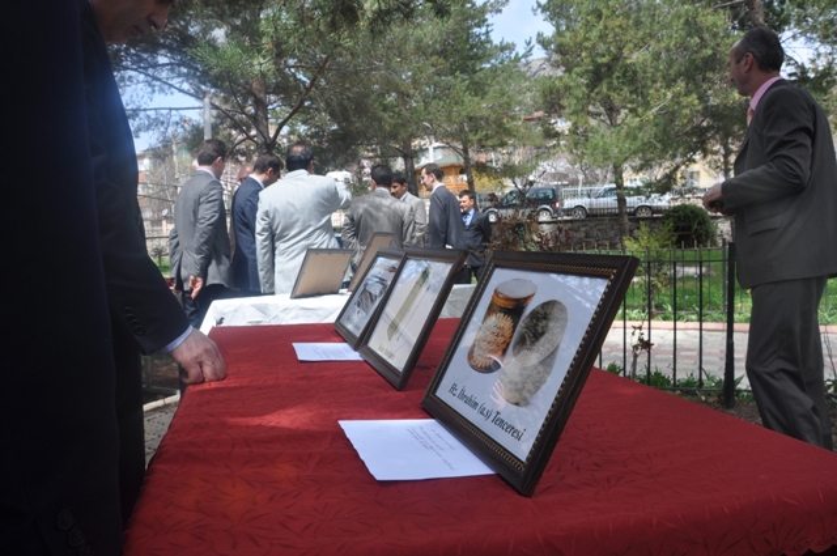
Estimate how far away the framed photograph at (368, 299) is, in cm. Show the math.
Edge pixels: (389, 249), (344, 340)
Actual size ≈ 33.2 cm
Size in pixels = √((389 - 344)² + (340 - 249)²) = 102 px
Focal length ≈ 730 px
Distance from the camera = focal length × actual size / size in pixels = 730 × 33.2 / 102 = 237.6 cm
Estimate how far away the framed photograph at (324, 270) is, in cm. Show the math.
Edge pixels: (290, 297), (351, 252)
Actual size ≈ 41.5 cm
Size in pixels = √((351 - 290)² + (297 - 252)²) = 76 px
Distance from the camera = focal length × actual size / size in pixels = 730 × 41.5 / 76 = 398.6 cm
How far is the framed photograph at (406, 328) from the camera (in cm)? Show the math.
Edge pixels: (459, 249), (393, 387)
Actual size ≈ 38.7 cm
Size in pixels = √((459 - 393)² + (387 - 249)²) = 153 px
Distance from the camera = focal length × actual size / size in pixels = 730 × 38.7 / 153 = 184.6 cm
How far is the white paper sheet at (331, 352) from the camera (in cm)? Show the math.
Edge pixels: (295, 352), (358, 352)
Actual size ≈ 19.1 cm
Size in pixels = 358 - 295 = 63 px
Distance from the camera = focal length × actual size / size in pixels = 730 × 19.1 / 63 = 221.3 cm
